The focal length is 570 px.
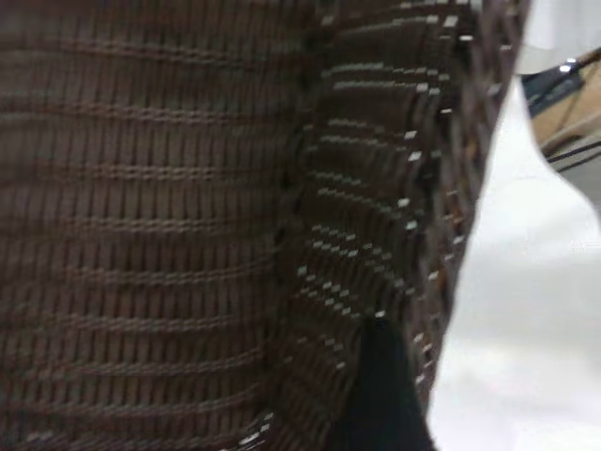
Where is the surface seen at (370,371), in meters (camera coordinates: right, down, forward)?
(0.011, 0.024, 0.099)

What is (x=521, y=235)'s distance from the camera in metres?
0.297

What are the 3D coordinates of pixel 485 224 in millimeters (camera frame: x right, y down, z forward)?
(90, -4, 290)

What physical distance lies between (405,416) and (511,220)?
230 millimetres

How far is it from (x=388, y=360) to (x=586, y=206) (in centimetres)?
24.2

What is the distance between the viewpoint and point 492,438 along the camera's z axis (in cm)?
32.3

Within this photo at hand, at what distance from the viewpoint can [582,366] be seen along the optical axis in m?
0.327

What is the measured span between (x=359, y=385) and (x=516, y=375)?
0.829 feet

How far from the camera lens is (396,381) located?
9.5 cm

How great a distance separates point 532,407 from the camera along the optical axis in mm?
324

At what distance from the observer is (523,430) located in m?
0.326

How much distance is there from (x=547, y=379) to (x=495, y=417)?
0.036 m

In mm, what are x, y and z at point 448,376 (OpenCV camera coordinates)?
(76, 77, 309)

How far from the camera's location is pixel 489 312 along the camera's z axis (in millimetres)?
304

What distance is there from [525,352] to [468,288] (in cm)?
5.3

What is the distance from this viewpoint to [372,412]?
0.085 meters

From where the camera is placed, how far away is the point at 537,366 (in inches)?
12.57
